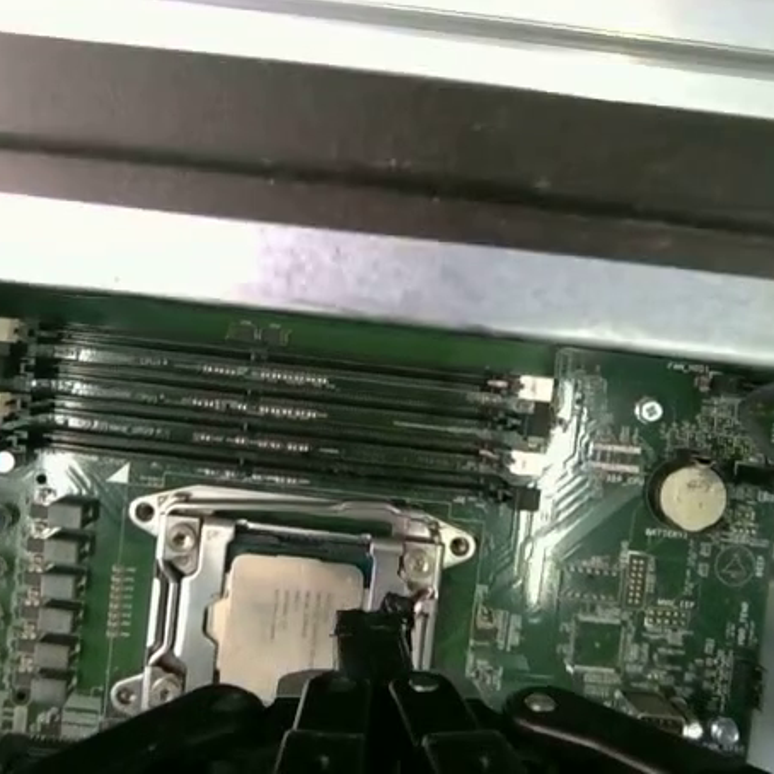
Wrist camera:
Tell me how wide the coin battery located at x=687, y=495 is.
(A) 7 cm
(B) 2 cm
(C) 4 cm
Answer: B
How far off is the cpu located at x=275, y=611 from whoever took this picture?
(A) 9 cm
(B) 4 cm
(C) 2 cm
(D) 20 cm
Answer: D
